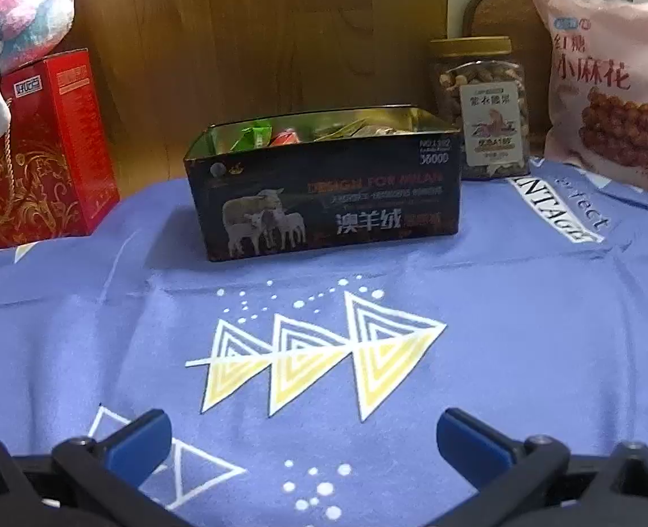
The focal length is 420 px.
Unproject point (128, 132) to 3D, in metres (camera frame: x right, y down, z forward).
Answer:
(-0.238, -0.167, 0.466)

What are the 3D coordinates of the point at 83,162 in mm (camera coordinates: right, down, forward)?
(-250, -113, 386)

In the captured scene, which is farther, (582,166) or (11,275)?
(582,166)

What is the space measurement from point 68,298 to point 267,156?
184 mm

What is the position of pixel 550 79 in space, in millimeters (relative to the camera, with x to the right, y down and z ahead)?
(279, -235, 435)

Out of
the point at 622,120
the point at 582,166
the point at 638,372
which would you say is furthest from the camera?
the point at 582,166

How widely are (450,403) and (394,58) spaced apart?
0.403m

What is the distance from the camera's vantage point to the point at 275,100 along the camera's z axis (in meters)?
0.470

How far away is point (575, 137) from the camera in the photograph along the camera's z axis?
429mm

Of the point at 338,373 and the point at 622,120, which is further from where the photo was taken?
the point at 622,120

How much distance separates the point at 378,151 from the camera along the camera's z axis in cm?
28.8

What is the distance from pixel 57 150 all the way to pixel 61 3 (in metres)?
0.160

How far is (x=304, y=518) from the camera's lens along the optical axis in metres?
0.149

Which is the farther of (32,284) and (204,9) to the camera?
(204,9)

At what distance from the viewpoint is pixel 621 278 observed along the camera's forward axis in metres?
0.253

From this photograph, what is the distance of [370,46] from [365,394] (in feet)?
1.303

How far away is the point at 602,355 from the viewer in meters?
0.200

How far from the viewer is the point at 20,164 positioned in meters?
0.344

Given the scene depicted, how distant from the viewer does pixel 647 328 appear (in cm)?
21.3

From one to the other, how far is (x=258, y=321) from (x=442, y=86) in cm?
31.1

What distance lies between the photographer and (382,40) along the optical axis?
1.434 ft

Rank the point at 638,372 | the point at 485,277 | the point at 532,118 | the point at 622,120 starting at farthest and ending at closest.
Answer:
the point at 532,118, the point at 622,120, the point at 485,277, the point at 638,372

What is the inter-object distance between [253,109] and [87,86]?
0.196 meters
